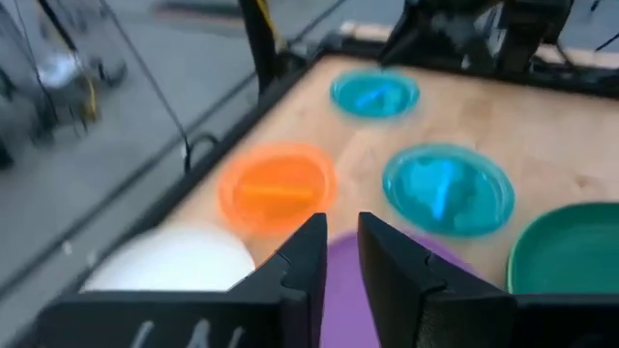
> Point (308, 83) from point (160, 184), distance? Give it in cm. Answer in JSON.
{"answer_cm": 142.1}
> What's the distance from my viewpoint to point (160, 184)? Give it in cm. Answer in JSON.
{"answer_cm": 173.2}
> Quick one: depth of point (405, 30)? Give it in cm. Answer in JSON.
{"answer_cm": 36.1}
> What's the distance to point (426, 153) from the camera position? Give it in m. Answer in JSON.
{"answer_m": 0.442}
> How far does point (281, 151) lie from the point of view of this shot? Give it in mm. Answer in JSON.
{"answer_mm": 465}
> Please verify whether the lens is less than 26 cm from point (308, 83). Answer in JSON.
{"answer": false}
